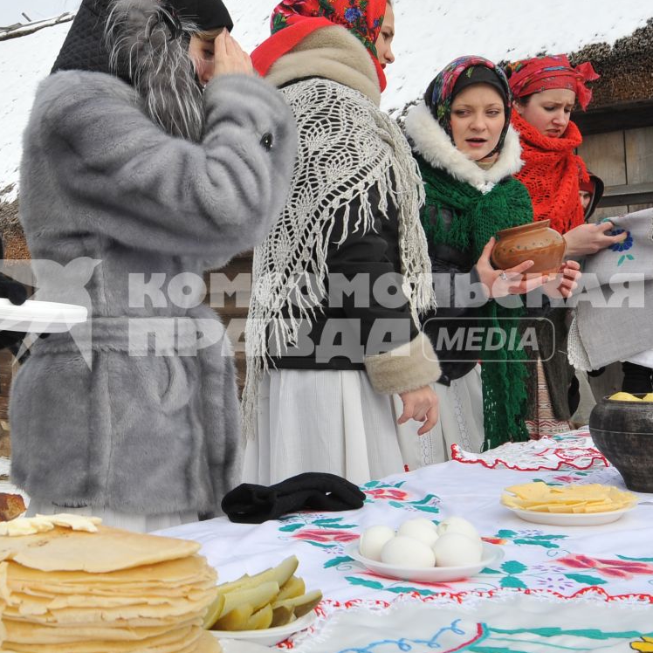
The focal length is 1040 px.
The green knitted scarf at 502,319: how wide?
~0.27 meters
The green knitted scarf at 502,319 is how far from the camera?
~2.67 meters
